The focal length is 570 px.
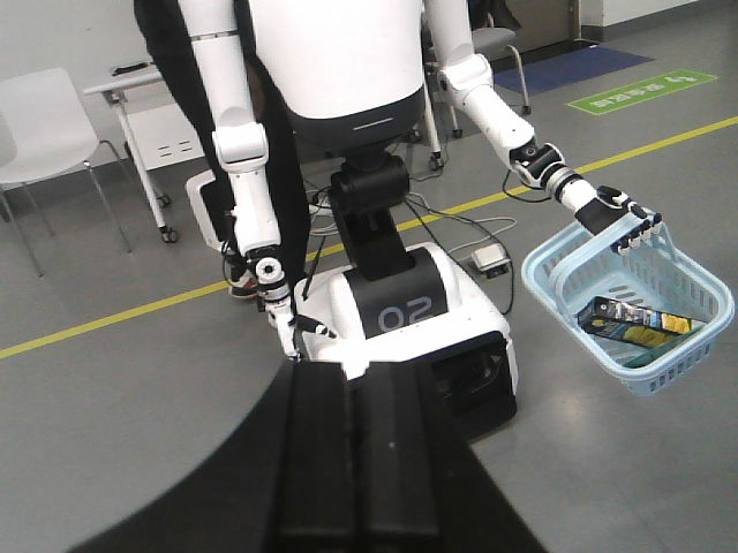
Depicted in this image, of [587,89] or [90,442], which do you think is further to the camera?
[587,89]

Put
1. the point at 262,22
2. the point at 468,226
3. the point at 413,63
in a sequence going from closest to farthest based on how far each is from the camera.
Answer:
the point at 262,22
the point at 413,63
the point at 468,226

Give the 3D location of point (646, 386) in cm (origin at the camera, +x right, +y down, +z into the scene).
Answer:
(44.6, 20.9, 88.0)

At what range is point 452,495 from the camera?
0.274 feet

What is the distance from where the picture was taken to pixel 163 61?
1.435m

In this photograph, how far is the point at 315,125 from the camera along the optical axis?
3.428ft

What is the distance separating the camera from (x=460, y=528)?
77 millimetres

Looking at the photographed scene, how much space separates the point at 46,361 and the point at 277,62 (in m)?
1.649

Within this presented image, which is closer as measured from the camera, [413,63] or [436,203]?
[413,63]

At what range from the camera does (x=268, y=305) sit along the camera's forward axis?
1.252 m

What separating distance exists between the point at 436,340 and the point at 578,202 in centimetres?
49.5

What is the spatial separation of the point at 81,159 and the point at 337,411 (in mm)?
2895

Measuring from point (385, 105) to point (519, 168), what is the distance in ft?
0.937

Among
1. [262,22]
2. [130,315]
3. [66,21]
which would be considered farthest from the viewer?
[66,21]

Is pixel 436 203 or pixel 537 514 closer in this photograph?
pixel 537 514

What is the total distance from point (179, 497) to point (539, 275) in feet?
3.275

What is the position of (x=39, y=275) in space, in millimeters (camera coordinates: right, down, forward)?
(-1506, 120, 2730)

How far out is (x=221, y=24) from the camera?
1.008 metres

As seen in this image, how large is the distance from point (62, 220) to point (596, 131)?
3046mm

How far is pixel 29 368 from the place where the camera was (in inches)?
82.32

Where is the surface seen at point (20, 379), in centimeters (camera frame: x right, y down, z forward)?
(-119.8, 46.1, 204.4)

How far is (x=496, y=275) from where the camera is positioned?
2.073 meters

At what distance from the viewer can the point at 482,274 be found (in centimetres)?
210.4
